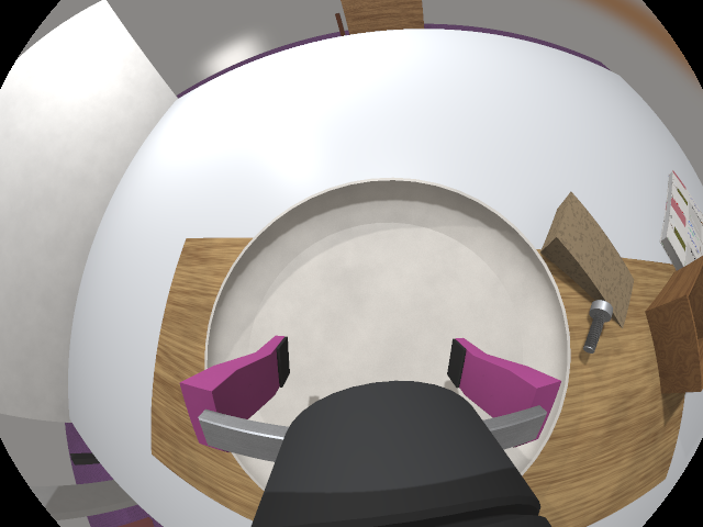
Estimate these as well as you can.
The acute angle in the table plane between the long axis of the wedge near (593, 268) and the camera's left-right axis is 42°.
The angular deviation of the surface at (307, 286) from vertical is 90°.
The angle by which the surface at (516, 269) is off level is 30°.
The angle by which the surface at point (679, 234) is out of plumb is 90°.
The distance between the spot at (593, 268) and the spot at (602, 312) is 4 centimeters.
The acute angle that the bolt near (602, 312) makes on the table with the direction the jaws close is 53°.
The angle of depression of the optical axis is 65°.
